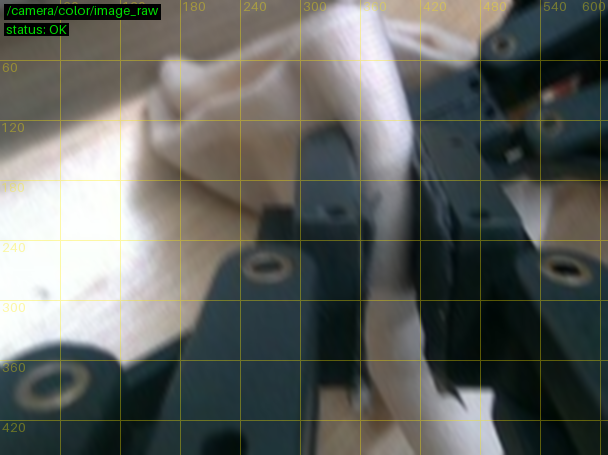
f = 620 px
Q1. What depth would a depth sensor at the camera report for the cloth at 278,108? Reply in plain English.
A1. Estimated at 10.2 centimeters.

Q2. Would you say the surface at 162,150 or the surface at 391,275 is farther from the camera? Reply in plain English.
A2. The surface at 162,150 lies farther out.

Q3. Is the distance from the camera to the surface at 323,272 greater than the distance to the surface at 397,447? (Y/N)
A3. N

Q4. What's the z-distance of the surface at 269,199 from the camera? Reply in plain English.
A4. Maybe 13.1 centimeters.

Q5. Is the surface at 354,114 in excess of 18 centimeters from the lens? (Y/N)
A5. N

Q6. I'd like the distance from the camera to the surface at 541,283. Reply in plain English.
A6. Approximately 7.0 centimeters.

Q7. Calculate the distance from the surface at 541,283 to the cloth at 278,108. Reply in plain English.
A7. I get 5.2 centimeters.

